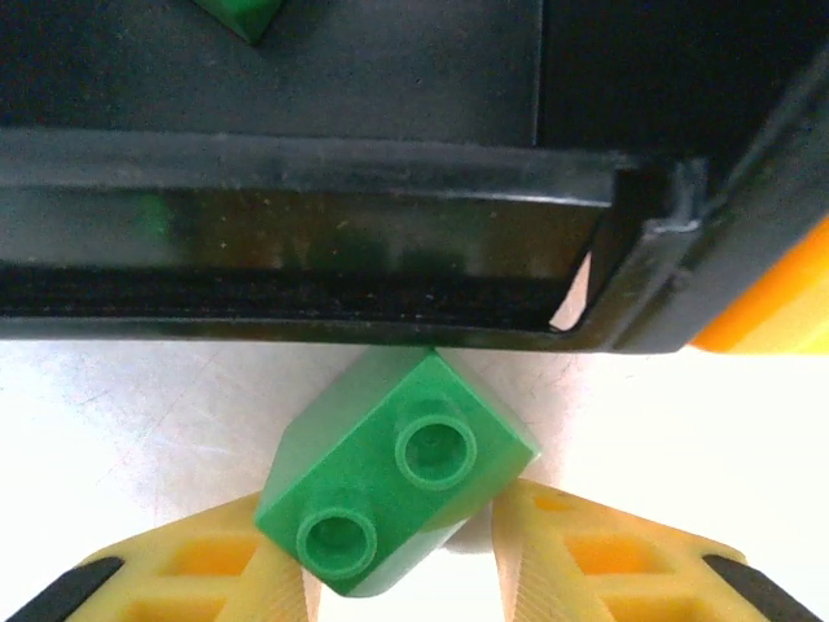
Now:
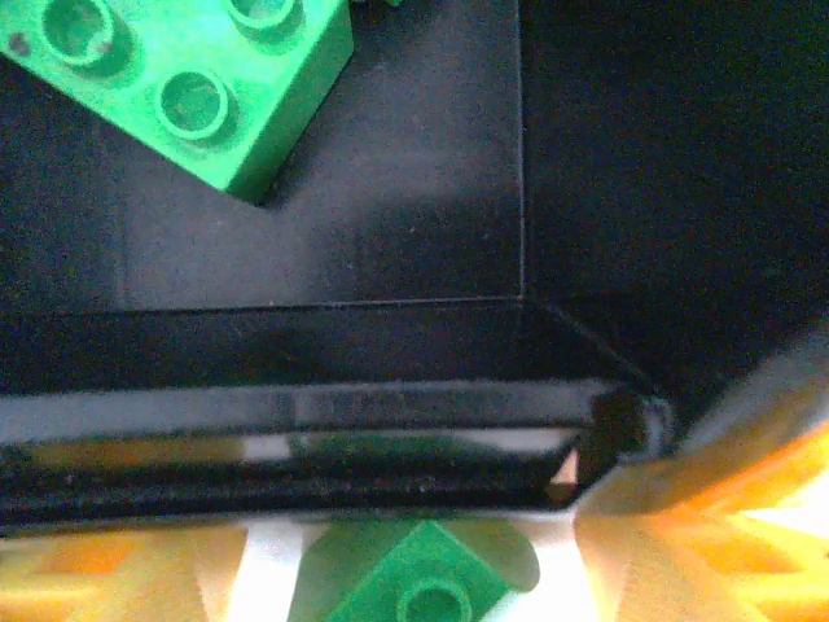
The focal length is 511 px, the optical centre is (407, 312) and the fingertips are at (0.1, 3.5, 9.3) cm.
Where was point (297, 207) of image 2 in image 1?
[298, 50]
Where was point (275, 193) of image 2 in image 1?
[275, 34]
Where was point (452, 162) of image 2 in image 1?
[467, 6]
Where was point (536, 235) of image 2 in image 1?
[553, 86]
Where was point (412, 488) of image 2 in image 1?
[407, 304]
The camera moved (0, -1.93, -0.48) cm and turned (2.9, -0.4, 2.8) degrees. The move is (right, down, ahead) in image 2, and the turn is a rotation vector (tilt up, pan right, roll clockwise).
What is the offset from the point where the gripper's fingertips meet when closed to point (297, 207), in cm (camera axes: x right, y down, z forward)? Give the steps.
Same point in image 1: (298, 50)
Lens distortion: small
Without the rotation = (298, 50) rotated by (-2.9, 0.4, -2.8) degrees = (293, 88)
Disparity in y = 88 − 207 = -119 px
Pixels from centre = 88 − 312 = -224 px
Depth = (focal length × move down − pixels from centre × move ahead) / disparity = (511 × (-1.93) − (-224) × (-0.48)) / (-119) = (-986.23 − 107.52) / (-119) = -1093.75 / (-119) = 9.2 cm
Right of the camera = (x − centre x) × depth / focal length = (297 − 407) × 9.2 / 511 = -2.0 cm
Down from the camera = (y − centre y) × depth / focal length = (207 − 312) × 9.2 / 511 = -1.9 cm
From the fingertips = (right, down, depth) − fingertips = (-2.0, -1.9, 9.2) − (0.1, 3.5, 9.3) = (-2.1, -5.4, -0.1) cm
Between the fingers? no
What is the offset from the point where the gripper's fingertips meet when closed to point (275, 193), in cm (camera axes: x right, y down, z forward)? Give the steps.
Same point in image 1: (275, 34)
Lens distortion: small
Without the rotation = (275, 34) rotated by (-2.9, 0.4, -2.8) degrees = (270, 74)
Disparity in y = 74 − 193 = -119 px
Pixels from centre = 74 − 312 = -238 px
Depth = (focal length × move down − pixels from centre × move ahead) / disparity = (511 × (-1.93) − (-238) × (-0.48)) / (-119) = (-986.23 − 114.24) / (-119) = -1100.47 / (-119) = 9.2 cm
Right of the camera = (x − centre x) × depth / focal length = (275 − 407) × 9.2 / 511 = -2.4 cm
Down from the camera = (y − centre y) × depth / focal length = (193 − 312) × 9.2 / 511 = -2.1 cm
From the fingertips = (right, down, depth) − fingertips = (-2.4, -2.1, 9.2) − (0.1, 3.5, 9.3) = (-2.5, -5.6, -0.1) cm
Between the fingers? no
